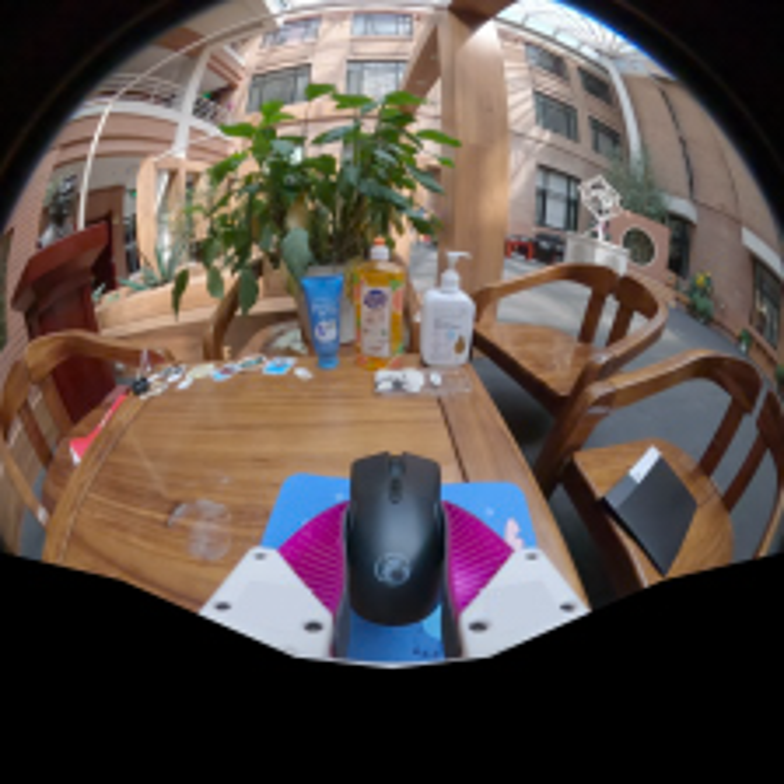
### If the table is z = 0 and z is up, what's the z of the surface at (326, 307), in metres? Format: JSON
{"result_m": 0.108}

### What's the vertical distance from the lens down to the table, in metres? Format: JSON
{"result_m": 0.254}

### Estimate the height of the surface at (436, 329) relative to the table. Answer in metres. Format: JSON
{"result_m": 0.074}

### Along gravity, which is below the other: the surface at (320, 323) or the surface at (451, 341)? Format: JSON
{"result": "surface at (451, 341)"}

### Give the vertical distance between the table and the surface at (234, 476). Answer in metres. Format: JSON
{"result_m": 0.000}

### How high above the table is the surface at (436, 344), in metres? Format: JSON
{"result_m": 0.046}

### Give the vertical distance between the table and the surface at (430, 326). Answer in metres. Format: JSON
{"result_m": 0.078}

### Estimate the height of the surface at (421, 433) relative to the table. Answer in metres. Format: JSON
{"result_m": 0.000}

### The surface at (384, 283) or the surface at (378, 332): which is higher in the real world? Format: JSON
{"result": "surface at (384, 283)"}

